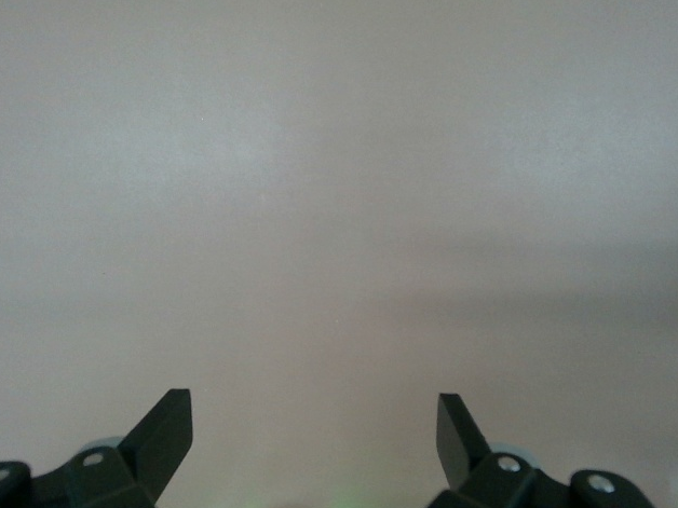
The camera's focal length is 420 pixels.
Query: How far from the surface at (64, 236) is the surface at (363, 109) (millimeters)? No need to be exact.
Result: 473
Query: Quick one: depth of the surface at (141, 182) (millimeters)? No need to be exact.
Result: 601
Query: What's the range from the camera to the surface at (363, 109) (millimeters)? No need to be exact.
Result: 585
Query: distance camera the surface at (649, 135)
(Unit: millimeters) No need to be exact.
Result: 585
